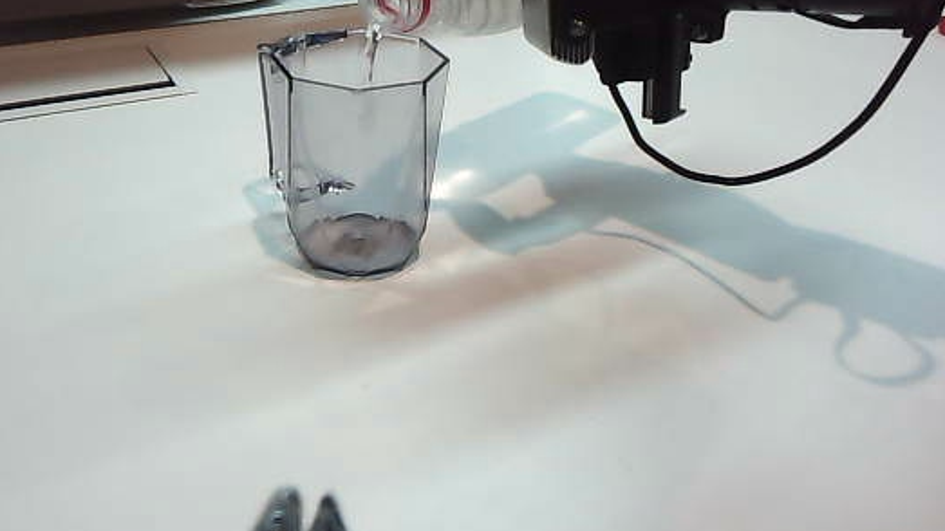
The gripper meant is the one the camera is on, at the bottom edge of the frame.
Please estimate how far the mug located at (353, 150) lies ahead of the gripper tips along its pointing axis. 10.5 inches
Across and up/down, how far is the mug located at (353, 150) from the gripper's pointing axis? 0.3 inches left, then 3.1 inches down
